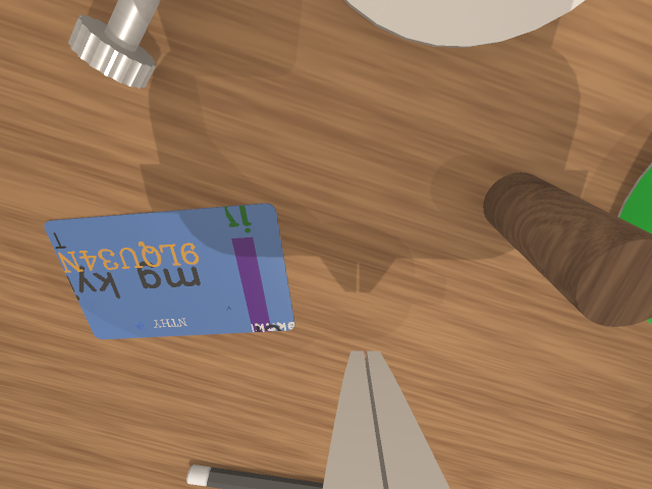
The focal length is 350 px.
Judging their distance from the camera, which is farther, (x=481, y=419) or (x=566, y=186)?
(x=481, y=419)

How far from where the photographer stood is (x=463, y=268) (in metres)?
0.128

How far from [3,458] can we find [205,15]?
0.804 feet

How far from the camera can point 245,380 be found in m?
0.157

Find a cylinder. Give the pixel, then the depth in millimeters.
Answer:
(576, 248), 73 millimeters

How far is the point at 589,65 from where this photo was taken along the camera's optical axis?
0.099 meters

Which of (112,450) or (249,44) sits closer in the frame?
(249,44)

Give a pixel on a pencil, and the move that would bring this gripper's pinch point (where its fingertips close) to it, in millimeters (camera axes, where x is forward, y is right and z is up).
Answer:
(243,480), offset (67, -54, -82)

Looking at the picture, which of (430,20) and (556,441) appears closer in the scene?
(430,20)

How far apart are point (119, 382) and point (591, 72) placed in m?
0.212

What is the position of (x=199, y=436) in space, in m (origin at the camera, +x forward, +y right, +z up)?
(0.174, -0.063, -0.095)

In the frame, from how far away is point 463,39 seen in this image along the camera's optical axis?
9.5 cm

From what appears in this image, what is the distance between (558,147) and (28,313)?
20.8 cm

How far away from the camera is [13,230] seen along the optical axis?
5.14 inches

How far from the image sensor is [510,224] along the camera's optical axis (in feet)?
0.321

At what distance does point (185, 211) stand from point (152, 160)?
19 mm

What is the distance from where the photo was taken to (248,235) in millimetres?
126

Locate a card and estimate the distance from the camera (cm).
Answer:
(177, 271), 13.3 cm

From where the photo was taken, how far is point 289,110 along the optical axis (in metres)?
0.108

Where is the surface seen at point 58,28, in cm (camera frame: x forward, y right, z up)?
(10.2, -7.7, 6.3)
